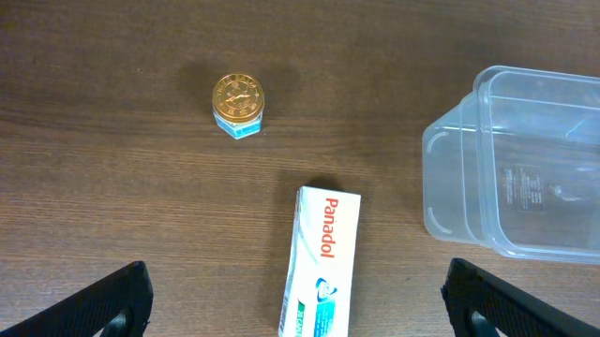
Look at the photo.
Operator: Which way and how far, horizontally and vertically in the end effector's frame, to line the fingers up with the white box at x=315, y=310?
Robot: 1.1 centimetres to the right; 12.5 centimetres down
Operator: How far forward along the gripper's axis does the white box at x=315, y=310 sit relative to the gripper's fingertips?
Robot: 8.9 centimetres
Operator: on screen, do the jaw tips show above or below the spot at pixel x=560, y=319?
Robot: above
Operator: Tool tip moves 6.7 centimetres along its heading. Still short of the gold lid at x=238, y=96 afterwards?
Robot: yes
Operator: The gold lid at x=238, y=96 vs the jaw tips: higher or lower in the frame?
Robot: higher
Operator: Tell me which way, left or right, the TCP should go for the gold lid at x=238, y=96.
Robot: left
